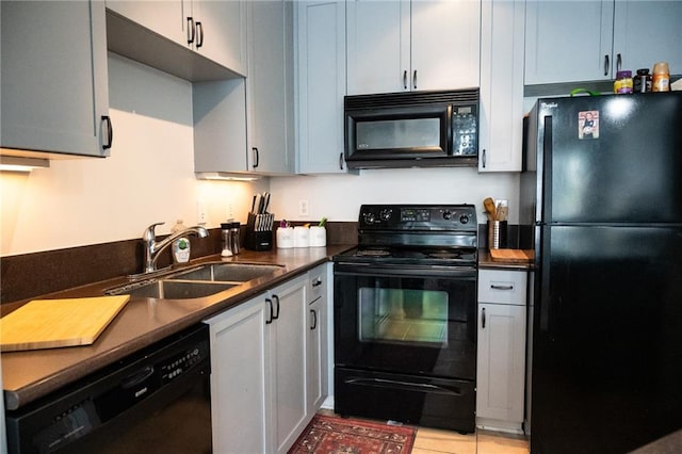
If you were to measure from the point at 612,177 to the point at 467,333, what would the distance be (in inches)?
38.5

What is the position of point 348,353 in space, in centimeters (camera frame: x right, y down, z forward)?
(4, 69, 242)

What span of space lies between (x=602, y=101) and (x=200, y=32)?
5.54 feet

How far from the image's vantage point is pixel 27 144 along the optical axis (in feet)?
3.71

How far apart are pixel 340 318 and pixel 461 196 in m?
1.09

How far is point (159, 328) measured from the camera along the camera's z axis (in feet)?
3.72

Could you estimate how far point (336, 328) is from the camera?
2430 millimetres

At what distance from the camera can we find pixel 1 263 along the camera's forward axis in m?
1.37

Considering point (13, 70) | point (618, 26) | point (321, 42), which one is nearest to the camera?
point (13, 70)

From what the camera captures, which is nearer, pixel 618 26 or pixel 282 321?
pixel 282 321

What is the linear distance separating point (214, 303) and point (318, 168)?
1.55m

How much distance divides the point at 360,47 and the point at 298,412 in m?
2.07

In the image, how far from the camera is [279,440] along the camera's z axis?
1.89 meters

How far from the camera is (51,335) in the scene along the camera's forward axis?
1021mm

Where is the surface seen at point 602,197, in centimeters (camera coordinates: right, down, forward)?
(110, -12, 186)

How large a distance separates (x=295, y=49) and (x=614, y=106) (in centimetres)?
181

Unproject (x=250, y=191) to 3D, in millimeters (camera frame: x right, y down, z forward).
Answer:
(-584, -232, 2859)

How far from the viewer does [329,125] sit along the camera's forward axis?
2.74 meters

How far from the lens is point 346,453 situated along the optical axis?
83.3 inches

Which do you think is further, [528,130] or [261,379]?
[528,130]

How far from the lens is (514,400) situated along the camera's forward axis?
2227 millimetres

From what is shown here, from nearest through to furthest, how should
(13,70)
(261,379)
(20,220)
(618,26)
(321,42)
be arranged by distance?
1. (13,70)
2. (20,220)
3. (261,379)
4. (618,26)
5. (321,42)

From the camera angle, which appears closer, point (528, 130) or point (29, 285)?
point (29, 285)
